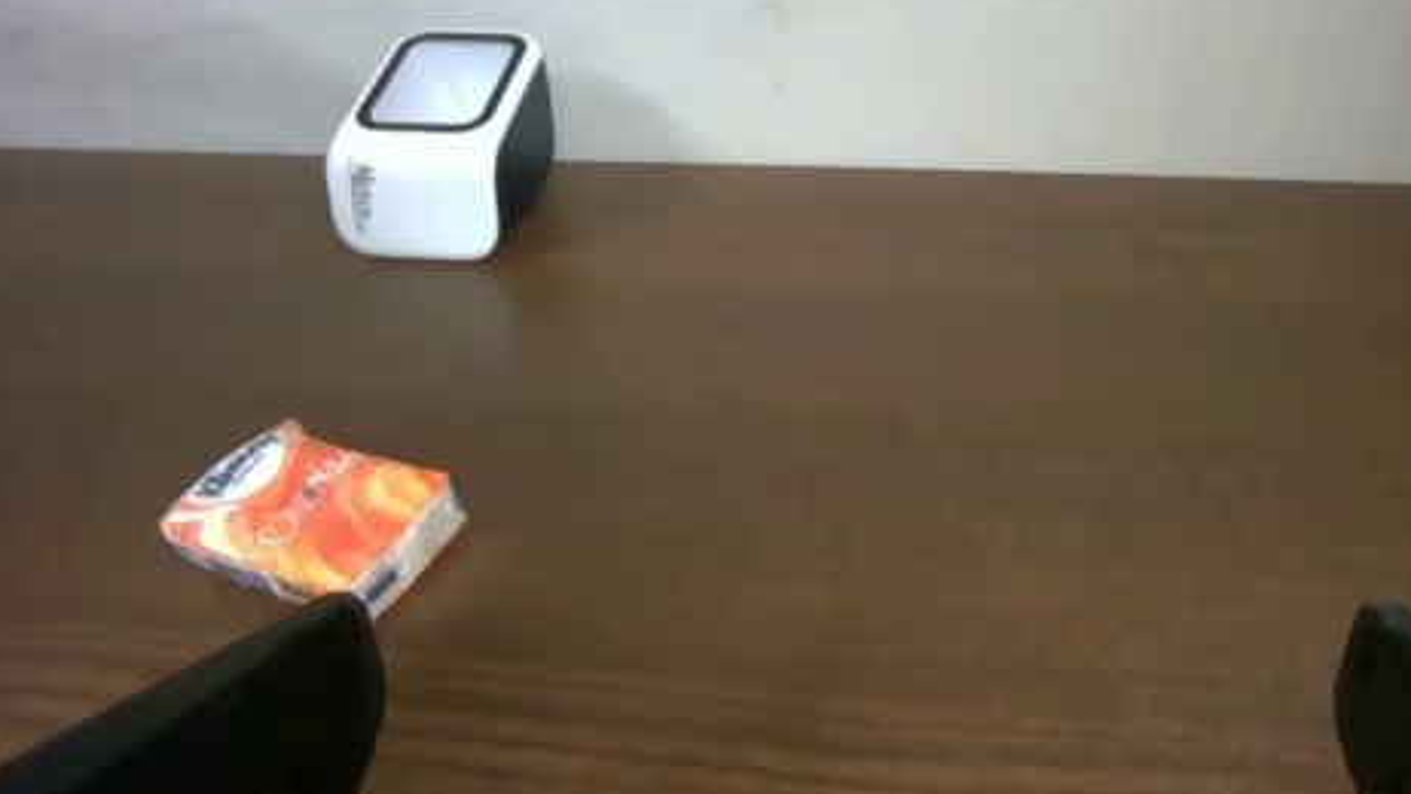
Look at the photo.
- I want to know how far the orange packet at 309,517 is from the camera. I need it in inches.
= 12.2
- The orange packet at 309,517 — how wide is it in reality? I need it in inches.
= 1.9
